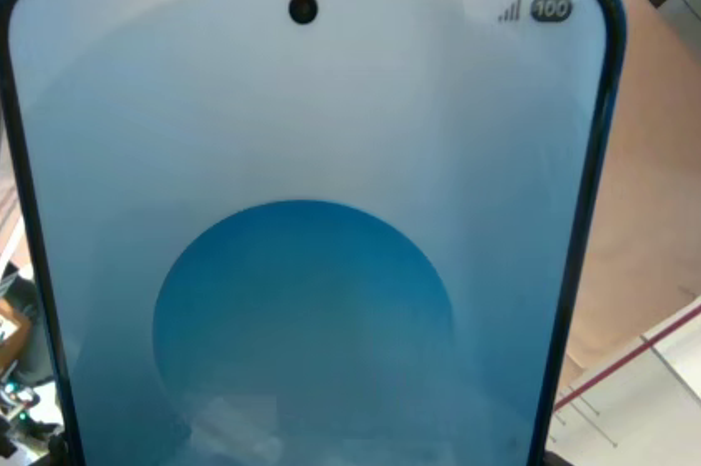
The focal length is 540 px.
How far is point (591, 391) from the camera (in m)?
3.296
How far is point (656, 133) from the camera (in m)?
0.785
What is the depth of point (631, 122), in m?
0.788
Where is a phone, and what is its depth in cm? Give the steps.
Location: (308, 153)
Endpoints: (39, 286), (575, 286)
Size in the image = 575 - 39 = 536 px
Physical size ≈ 7.6 cm
Depth = focal length × physical size / size in the image = 540 × 7.6 / 536 = 7.7 cm
